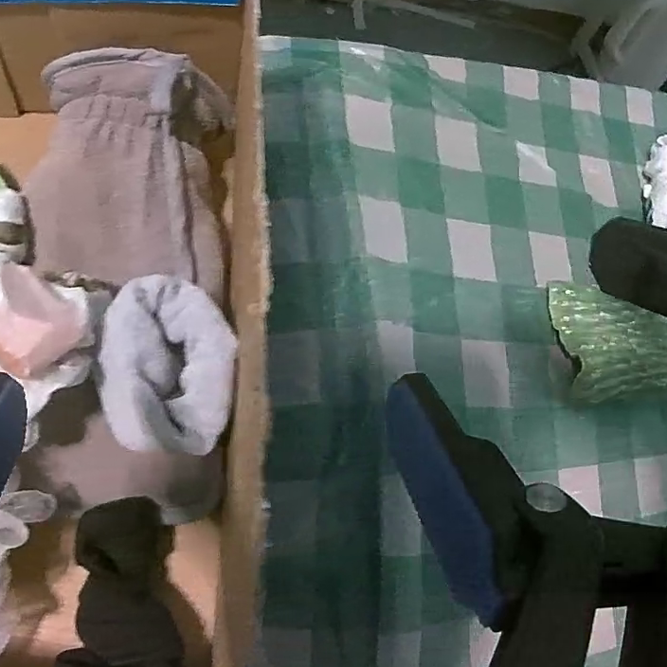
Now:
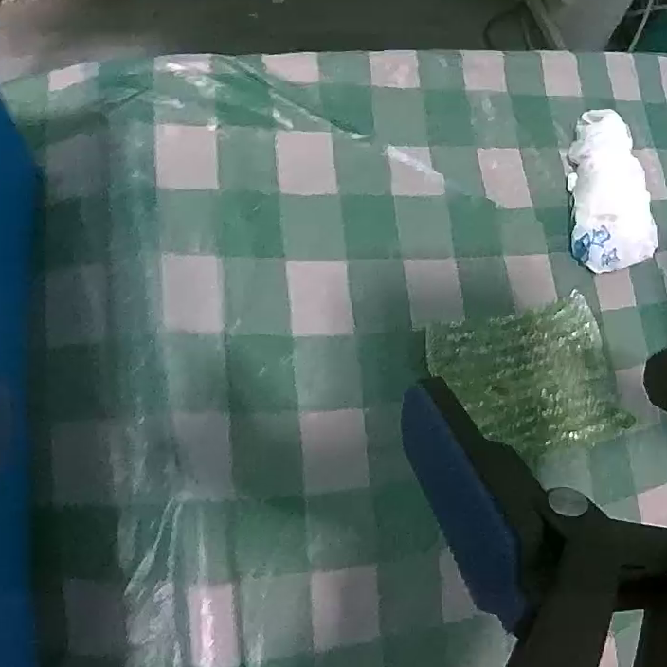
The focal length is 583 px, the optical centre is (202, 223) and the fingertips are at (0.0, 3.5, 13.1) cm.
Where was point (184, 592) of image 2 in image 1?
[377, 483]
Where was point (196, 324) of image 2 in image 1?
[387, 254]
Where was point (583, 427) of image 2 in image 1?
[662, 377]
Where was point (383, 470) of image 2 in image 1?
[520, 396]
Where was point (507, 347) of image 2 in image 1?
[606, 308]
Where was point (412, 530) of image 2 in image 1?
[540, 448]
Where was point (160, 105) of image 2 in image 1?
[346, 79]
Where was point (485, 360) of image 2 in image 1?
[592, 315]
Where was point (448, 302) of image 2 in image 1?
[561, 270]
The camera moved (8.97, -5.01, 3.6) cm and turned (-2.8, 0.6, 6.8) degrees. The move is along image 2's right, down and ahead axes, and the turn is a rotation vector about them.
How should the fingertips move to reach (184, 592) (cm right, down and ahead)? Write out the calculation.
Match in image 1: (377, 483)
Lens distortion: too large to triangulate
Depth by eye ~ 18.7 cm
Right of the camera ~ -0.7 cm
Down from the camera ~ 13.8 cm
Offset = (right, down, depth) - fingertips = (-0.7, 13.8, 18.7) - (0.0, 3.5, 13.1) = (-0.7, 10.3, 5.6) cm
Between the fingers? no
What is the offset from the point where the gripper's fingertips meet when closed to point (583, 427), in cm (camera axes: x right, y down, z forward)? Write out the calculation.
Match in image 1: (662, 377)
Lens distortion: too large to triangulate
Depth by eye ~ 21.5 cm
Right of the camera ~ 17.6 cm
Down from the camera ~ 9.4 cm
Offset = (right, down, depth) - fingertips = (17.6, 9.4, 21.5) - (0.0, 3.5, 13.1) = (17.6, 5.9, 8.4) cm
Between the fingers? no
